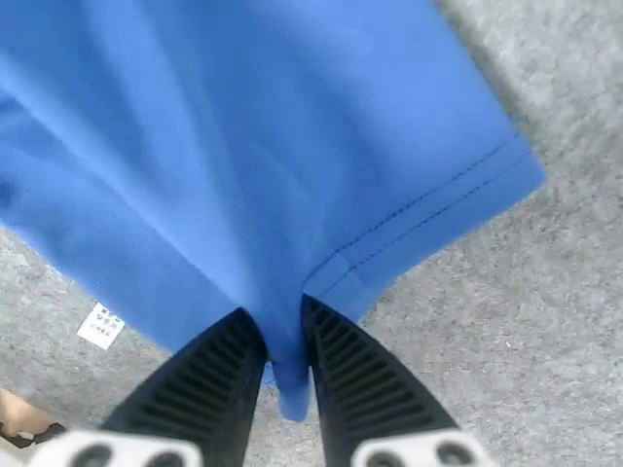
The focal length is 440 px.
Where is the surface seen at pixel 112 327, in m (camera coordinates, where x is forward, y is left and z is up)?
(0.211, 0.099, -0.045)

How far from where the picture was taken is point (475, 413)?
21.9 cm

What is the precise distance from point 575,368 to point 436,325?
6.9 cm

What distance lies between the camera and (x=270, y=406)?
226mm

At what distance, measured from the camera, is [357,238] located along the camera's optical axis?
158 mm

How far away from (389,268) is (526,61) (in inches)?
3.33

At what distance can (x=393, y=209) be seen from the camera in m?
0.156

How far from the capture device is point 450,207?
0.504ft

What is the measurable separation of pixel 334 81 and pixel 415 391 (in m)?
0.097

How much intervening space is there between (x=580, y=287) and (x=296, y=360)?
131mm

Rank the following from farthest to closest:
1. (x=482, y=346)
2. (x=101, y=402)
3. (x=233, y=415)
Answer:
(x=101, y=402)
(x=482, y=346)
(x=233, y=415)

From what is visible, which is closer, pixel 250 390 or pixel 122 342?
pixel 250 390

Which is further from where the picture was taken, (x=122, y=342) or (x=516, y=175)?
(x=122, y=342)

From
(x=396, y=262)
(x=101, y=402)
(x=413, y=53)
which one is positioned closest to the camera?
(x=413, y=53)

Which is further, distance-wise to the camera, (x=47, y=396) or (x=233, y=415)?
(x=47, y=396)

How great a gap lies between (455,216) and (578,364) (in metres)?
0.108

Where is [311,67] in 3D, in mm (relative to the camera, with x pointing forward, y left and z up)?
(140, 3, 53)

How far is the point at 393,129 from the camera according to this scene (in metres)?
0.146

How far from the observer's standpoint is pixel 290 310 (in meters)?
0.128

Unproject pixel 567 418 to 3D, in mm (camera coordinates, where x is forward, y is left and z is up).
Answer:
(216, -121, -91)

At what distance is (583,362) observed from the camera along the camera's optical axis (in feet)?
0.660

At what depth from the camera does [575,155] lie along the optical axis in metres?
0.162

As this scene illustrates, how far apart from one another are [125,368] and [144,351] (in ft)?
0.054
